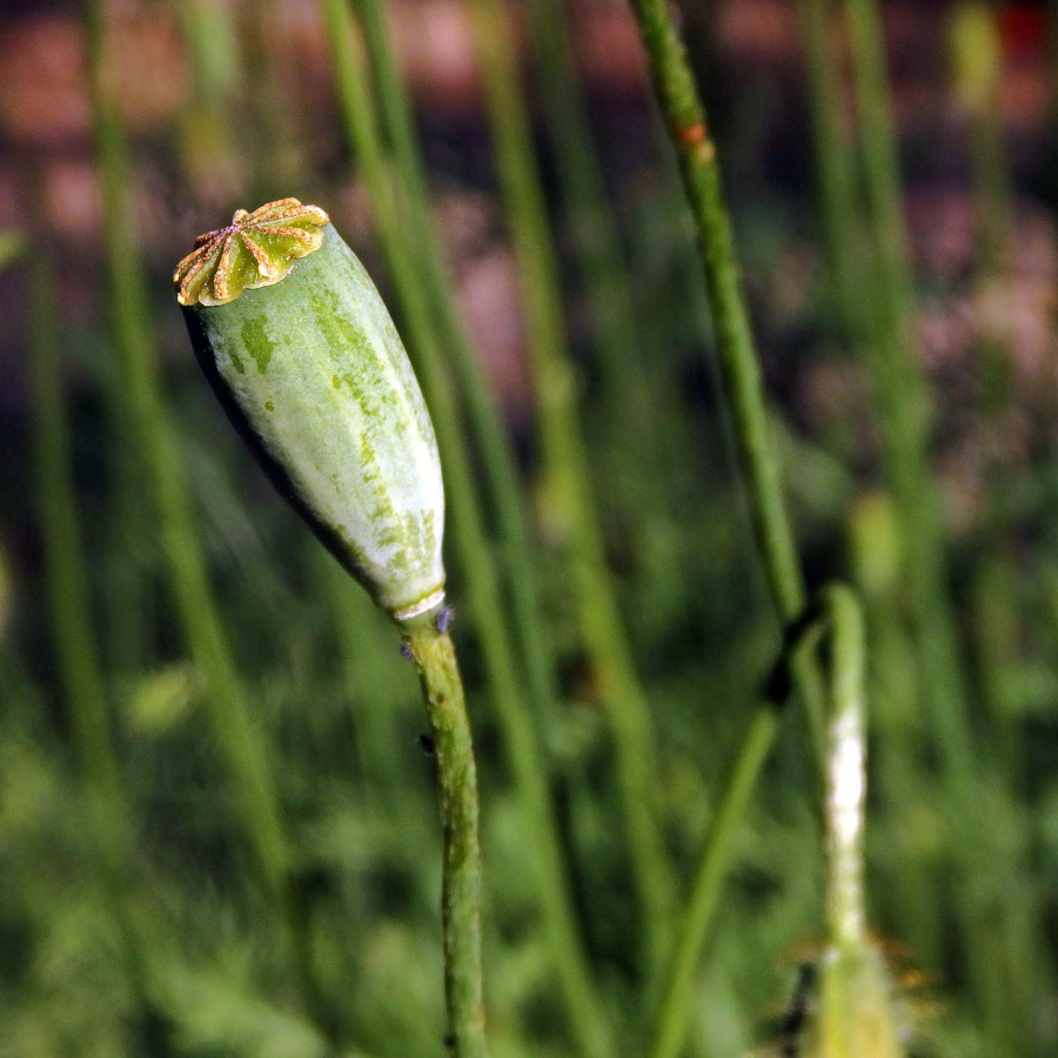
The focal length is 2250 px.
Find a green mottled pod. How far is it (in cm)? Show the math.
Location: (322, 394)
Endpoints: (234, 216), (429, 608)
Apparent span = sqrt((429 - 234)^2 + (608 - 216)^2) = 438 px
Actual span ≈ 1.9 cm
Distance = focal length * actual span / apparent span = 2250 * 1.9 / 438 = 9.8 cm
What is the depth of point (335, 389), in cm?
9.7
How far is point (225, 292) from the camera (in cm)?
9.6
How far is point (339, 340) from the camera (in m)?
0.097
